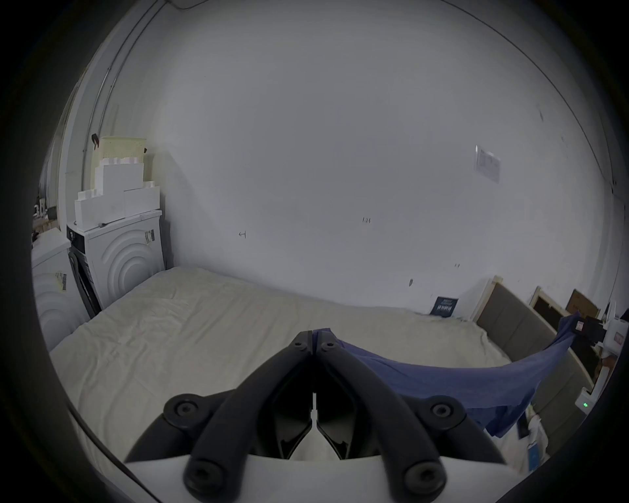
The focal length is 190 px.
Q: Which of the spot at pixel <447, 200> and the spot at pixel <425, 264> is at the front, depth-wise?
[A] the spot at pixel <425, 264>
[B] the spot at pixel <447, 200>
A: B
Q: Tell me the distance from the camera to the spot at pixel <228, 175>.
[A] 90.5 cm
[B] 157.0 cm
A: A
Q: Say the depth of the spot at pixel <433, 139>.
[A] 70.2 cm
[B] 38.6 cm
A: A
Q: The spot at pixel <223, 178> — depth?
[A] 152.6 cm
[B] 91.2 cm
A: B
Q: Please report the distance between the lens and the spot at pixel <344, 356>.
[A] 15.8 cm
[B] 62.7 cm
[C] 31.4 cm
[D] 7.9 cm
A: D
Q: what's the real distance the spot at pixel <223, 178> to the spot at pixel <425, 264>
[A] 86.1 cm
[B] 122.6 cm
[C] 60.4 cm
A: B
